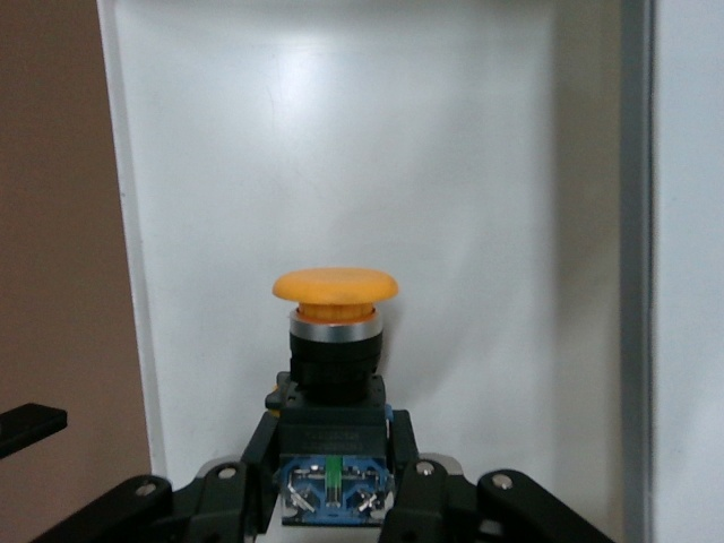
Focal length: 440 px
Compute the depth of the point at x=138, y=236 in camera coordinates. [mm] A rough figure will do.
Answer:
224 mm
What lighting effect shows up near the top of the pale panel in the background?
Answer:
A soft, bright glare
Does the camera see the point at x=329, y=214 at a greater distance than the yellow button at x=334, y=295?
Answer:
Yes
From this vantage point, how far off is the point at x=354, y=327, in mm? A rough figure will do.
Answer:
145 mm
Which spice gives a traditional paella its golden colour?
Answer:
Saffron
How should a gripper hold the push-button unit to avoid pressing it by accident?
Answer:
Grip it by the sides of its body and keep pressure off the top of the cap.
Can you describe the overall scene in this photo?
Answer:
A push button with a rounded orange-yellow cap, a silver ring and a black body stands upright between black gripper parts, with a blue section below it. Behind it is a plain whitish panel, with a brown surface on the left and a grey vertical strip on the right.
